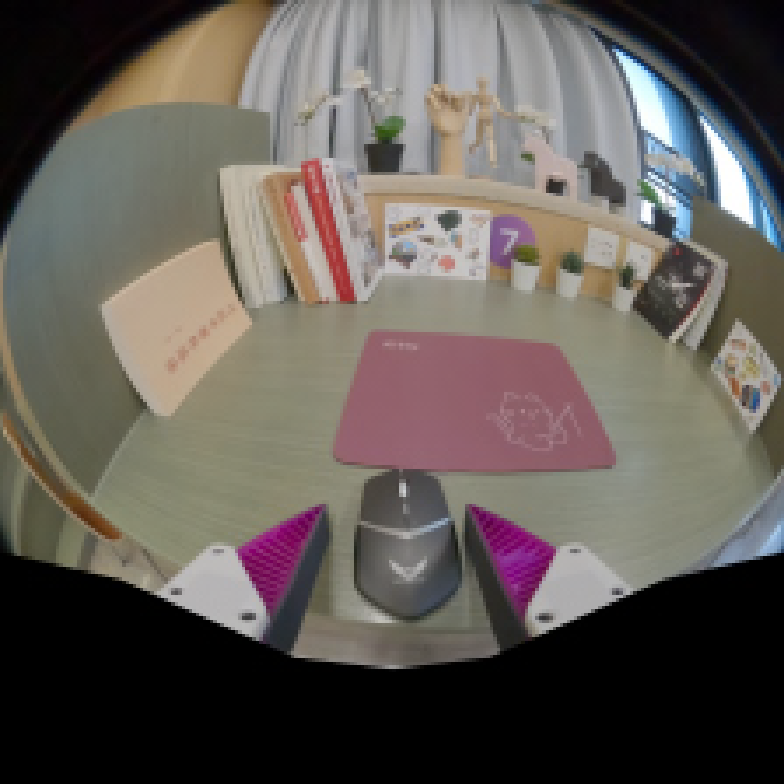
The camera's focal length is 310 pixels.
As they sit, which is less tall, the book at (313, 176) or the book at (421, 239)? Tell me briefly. It's the book at (421, 239).
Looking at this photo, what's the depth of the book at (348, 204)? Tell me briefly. It's roughly 16.6 inches from the lens.
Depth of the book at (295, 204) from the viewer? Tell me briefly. Roughly 15.2 inches.
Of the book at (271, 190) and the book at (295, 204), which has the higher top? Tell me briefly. The book at (271, 190) is taller.
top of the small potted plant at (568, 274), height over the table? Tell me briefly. It reaches 3.6 inches.
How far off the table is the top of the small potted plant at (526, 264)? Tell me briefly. It reaches 3.2 inches.
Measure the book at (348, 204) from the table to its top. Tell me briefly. It stands 8.8 inches high.
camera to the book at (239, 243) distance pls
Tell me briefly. It's roughly 16.4 inches from the lens.
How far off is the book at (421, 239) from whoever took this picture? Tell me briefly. The book at (421, 239) sits about 22.0 inches away.
